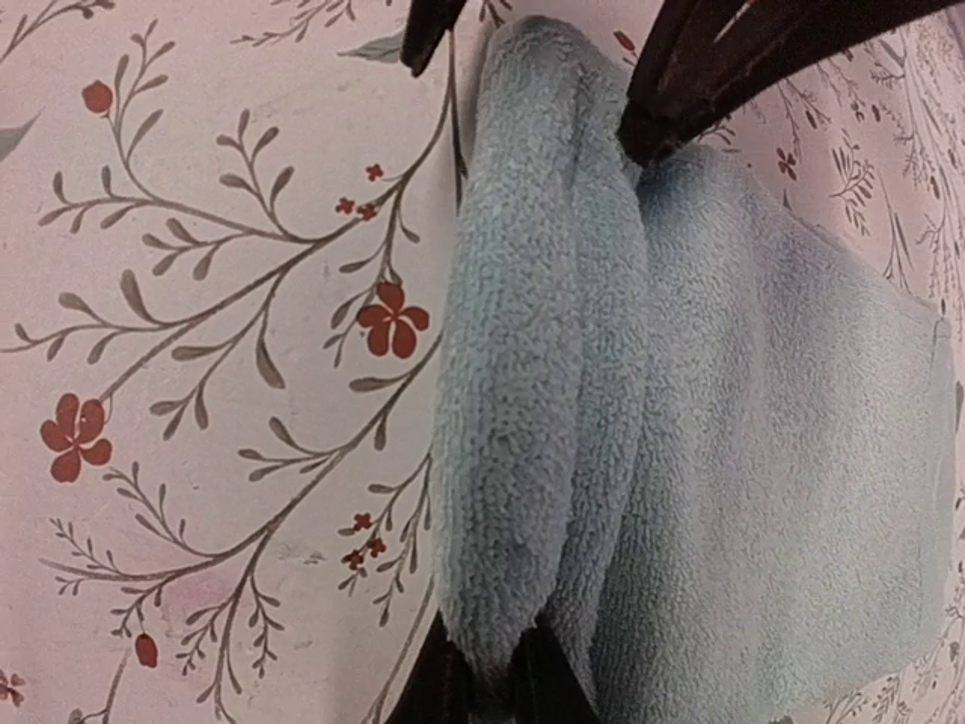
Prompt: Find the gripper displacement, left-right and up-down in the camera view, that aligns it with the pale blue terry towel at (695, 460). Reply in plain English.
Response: Aiming the tool tip at the pale blue terry towel without moving forward requires 5 cm to the right and 2 cm up.

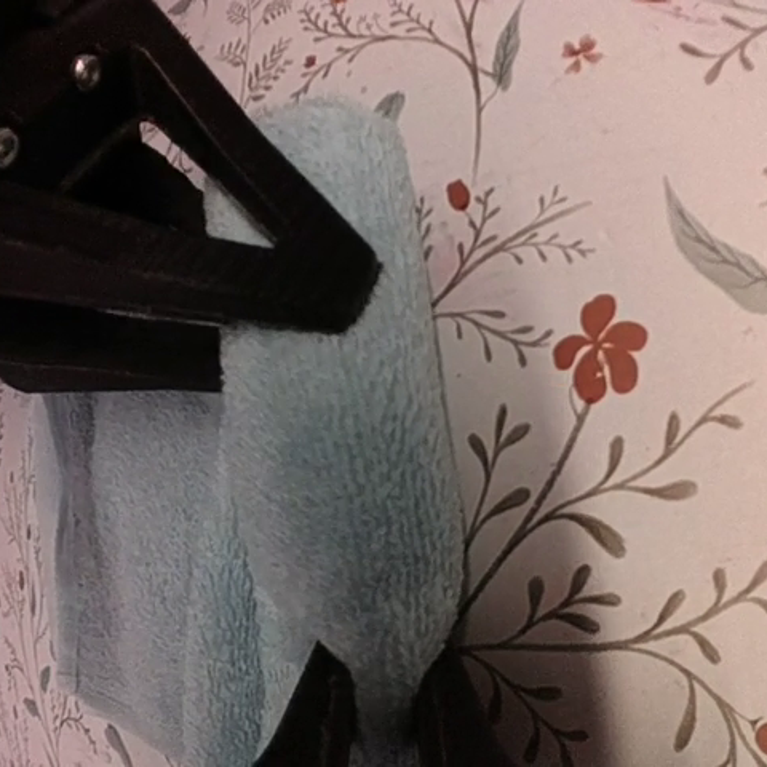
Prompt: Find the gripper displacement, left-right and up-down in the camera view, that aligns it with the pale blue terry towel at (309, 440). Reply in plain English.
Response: Aiming the tool tip at the pale blue terry towel at (309, 440) without moving forward requires 1 cm to the left and 4 cm up.

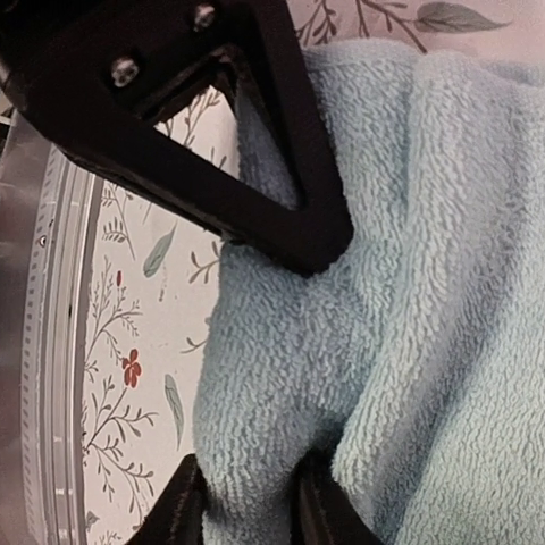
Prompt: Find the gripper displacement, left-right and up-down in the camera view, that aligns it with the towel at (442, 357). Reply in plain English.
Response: Aiming the tool tip at the towel without moving forward requires 4 cm to the right and 4 cm up.

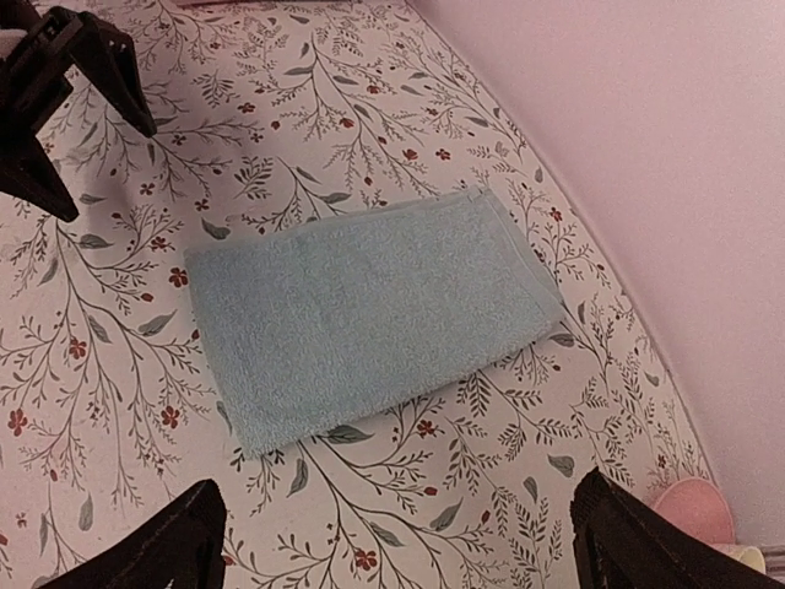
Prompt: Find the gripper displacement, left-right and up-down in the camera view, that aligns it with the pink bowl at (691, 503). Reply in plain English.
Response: Aiming the tool tip at the pink bowl without moving forward requires 31 cm to the right and 26 cm down.

